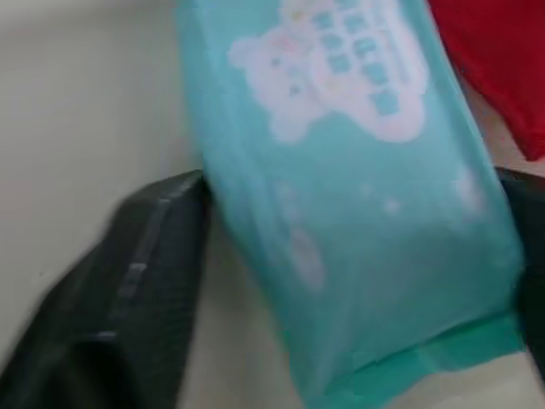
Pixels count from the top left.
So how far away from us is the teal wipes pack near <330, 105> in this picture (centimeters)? 8.6 cm
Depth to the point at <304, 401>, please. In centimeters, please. 8.2 cm
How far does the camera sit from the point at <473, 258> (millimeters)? 80 mm
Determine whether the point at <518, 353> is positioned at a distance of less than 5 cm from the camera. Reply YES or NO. NO
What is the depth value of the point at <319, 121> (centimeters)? 8.5 cm
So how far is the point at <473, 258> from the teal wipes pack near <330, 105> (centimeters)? 3.3 cm
